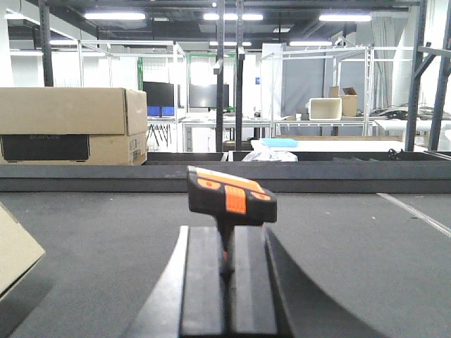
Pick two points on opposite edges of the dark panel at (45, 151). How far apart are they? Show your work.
True size ≈ 7.2 cm
Endpoints: (45, 135), (45, 160)
Size in the image = 160 - 135 = 25 px
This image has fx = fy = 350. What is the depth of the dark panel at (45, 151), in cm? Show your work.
Distance = focal length · true size / size in the image = 350 · 7.2 / 25 = 100.8 cm
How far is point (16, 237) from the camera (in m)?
0.439
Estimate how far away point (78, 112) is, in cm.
99.4
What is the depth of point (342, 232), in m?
0.691
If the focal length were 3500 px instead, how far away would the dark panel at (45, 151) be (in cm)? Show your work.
Distance = focal length · true size / size in the image = 3500 · 7.2 / 25 = 1008.0 cm
